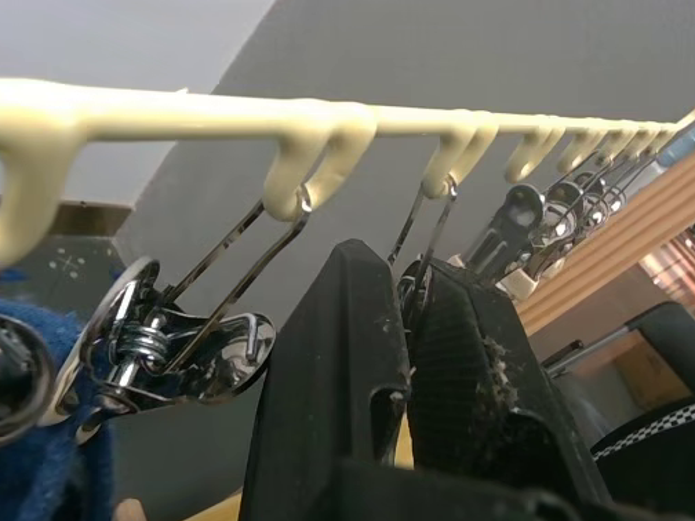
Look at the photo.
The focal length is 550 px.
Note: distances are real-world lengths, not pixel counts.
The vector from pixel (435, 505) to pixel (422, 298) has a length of 4.7 cm.
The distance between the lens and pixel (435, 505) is 4.8 cm.
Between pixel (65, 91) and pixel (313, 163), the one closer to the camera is pixel (65, 91).
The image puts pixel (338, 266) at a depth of 8.5 cm.
